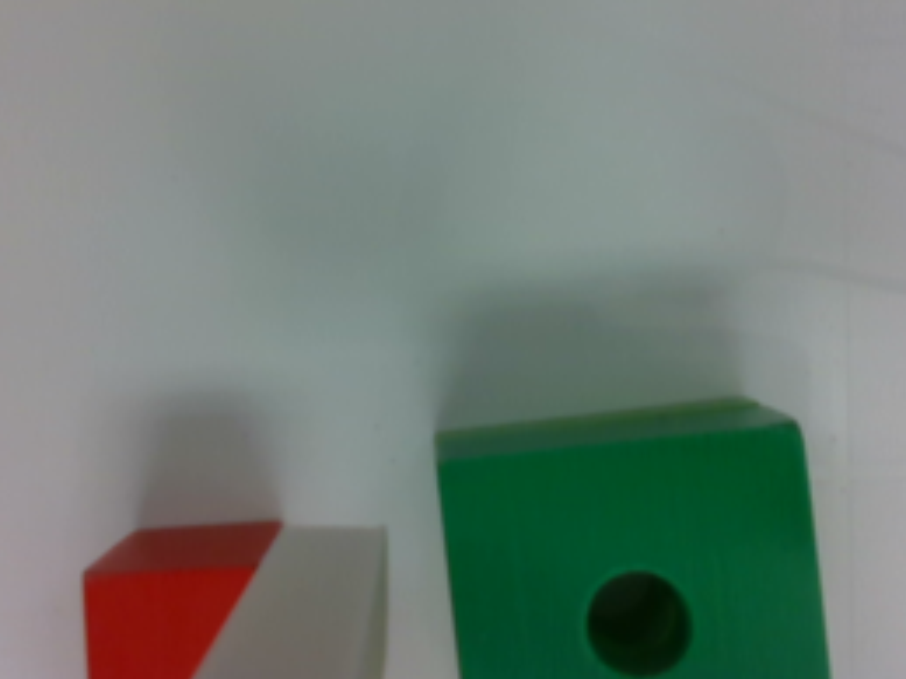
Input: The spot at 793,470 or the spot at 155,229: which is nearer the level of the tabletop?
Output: The spot at 155,229
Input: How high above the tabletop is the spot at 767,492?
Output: 28 millimeters
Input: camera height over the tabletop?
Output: 201 millimeters
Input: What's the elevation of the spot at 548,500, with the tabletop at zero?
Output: 28 millimeters
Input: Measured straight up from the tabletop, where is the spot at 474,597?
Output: 27 millimeters
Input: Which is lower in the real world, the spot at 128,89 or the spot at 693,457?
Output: The spot at 128,89
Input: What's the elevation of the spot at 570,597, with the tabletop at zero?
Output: 28 millimeters
